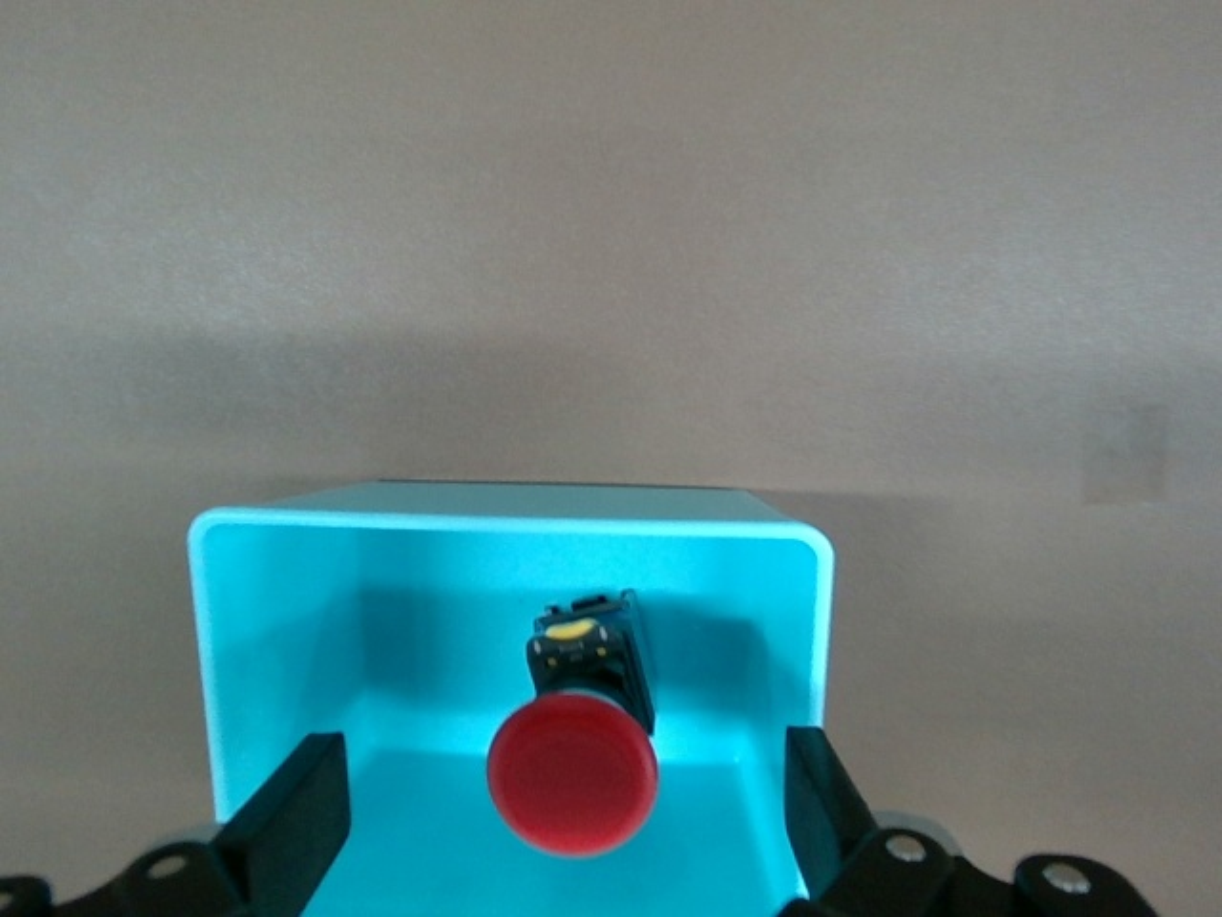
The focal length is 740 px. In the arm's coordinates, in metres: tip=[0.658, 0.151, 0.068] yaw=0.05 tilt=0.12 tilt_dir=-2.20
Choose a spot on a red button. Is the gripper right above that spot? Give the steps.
Red button: at (573, 772)
Where the gripper would land: (570, 746)
Gap right in the image ≈ 0.001 m
Gap up in the image ≈ -0.005 m
Image right, in the arm's axes = (cos(yaw), sin(yaw)) = (cos(0.05), sin(0.05)) = (0.999, 0.050)
Image up, in the arm's axes = (-sin(yaw), cos(yaw)) = (-0.050, 0.999)
Move = gap right × image right + gap up × image up = 0.001 × (0.999, 0.050) + (-0.005) × (-0.050, 0.999) = (0.001, -0.005) m
Goal = tip + move = (0.658, 0.151) + (0.001, -0.005) = (0.659, 0.146) m
Distance to move = √(0.001² + (-0.005)²) = 0.005 m
Lined up (within 0.02 m)? 0.005 < 0.02, so yes
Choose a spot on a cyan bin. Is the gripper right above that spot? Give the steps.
Cyan bin: at (518, 512)
Where the gripper would land: (570, 746)
Gap right in the image ≈ -0.015 m
Gap up in the image ≈ 0.047 m
Image right, in the arm's axes = (cos(yaw), sin(yaw)) = (cos(0.05), sin(0.05)) = (0.999, 0.050)
Image up, in the arm's axes = (-sin(yaw), cos(yaw)) = (-0.050, 0.999)
Move = gap right × image right + gap up × image up = -0.015 × (0.999, 0.050) + 0.047 × (-0.050, 0.999) = (-0.017, 0.046) m
Goal = tip + move = (0.658, 0.151) + (-0.017, 0.046) = (0.641, 0.197) m
Distance to move = √((-0.017)² + 0.046²) = 0.049 m
Lined up (within 0.02 m)? 0.049 ≥ 0.02, so no
